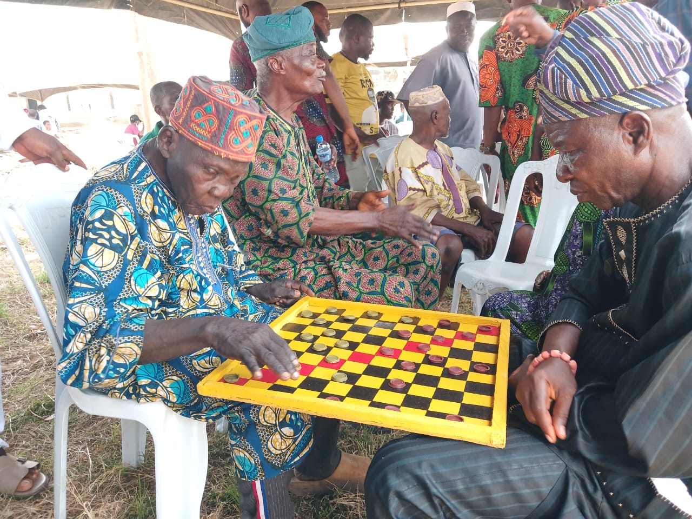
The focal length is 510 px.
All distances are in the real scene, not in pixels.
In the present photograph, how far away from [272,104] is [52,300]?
3.25 metres

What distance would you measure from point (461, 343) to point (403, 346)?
204mm

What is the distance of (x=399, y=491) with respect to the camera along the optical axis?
1.28 m

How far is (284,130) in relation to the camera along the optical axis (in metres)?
2.51

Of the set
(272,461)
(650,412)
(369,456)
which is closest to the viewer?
(650,412)

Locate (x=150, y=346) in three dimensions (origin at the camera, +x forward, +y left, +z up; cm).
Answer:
(149, 57, -26)

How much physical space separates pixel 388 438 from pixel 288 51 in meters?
2.04

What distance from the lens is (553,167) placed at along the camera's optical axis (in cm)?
323

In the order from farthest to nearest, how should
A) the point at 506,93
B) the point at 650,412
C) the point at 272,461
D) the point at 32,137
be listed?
the point at 506,93, the point at 32,137, the point at 272,461, the point at 650,412

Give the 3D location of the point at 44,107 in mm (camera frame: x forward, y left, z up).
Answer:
(10500, 6208, 3129)

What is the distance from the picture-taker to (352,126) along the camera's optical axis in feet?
15.1

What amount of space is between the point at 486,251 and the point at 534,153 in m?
0.92

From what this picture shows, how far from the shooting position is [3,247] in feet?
21.5

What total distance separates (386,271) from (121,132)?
12.9 metres

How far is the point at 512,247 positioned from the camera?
361cm

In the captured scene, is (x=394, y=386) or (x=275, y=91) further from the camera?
(x=275, y=91)

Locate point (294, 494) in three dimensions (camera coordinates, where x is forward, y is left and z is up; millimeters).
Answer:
(2260, 228, -1039)

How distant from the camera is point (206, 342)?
4.83ft

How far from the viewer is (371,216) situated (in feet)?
8.18

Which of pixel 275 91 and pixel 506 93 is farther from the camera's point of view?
pixel 506 93

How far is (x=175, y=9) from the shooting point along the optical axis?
6539 millimetres

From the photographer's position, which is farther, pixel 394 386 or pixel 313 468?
pixel 313 468

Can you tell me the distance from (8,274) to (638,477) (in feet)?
19.8
